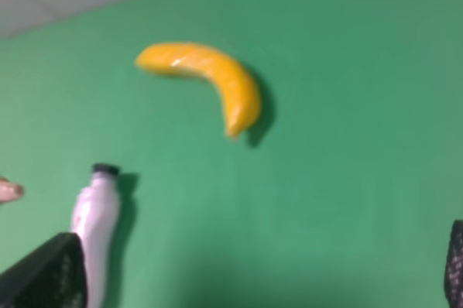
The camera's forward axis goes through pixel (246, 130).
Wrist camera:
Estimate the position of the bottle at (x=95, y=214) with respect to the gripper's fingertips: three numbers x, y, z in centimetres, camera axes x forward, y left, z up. (31.5, 14.4, -4.6)
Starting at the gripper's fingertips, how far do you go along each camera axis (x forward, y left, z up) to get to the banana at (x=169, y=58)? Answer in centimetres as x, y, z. (36.9, 8.5, 10.7)
